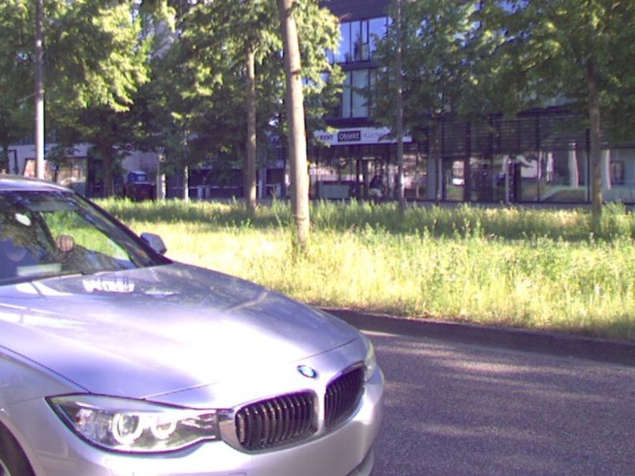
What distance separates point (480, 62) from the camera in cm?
3436

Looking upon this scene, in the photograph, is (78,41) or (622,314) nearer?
(622,314)

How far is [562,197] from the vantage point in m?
48.3

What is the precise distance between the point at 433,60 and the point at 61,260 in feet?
91.8

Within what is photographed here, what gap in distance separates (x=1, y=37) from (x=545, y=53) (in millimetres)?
20894

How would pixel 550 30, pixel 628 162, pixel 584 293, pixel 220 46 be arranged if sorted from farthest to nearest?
pixel 628 162, pixel 220 46, pixel 550 30, pixel 584 293

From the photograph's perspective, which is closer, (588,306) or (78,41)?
(588,306)

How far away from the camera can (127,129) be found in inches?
1709

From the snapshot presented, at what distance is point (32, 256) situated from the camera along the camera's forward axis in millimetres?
4674

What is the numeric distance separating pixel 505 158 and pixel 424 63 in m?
21.0

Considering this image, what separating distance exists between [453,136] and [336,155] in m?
7.46

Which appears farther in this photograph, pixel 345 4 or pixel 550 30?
pixel 345 4

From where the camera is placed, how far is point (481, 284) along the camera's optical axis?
8221 mm

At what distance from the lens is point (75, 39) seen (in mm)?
29443

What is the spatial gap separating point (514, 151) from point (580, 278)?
3897 centimetres

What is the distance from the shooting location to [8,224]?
444 cm

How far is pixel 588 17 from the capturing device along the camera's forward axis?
18.9 meters

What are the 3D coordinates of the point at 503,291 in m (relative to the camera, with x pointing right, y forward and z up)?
(1.73, 8.25, -0.48)

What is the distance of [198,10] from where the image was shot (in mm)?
24211

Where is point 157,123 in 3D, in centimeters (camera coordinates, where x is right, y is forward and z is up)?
(-779, 4008, 539)

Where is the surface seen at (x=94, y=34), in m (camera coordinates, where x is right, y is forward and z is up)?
(-7.90, 28.84, 7.01)

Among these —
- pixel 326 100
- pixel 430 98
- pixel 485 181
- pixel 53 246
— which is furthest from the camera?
pixel 485 181

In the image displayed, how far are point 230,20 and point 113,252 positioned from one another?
2253 cm
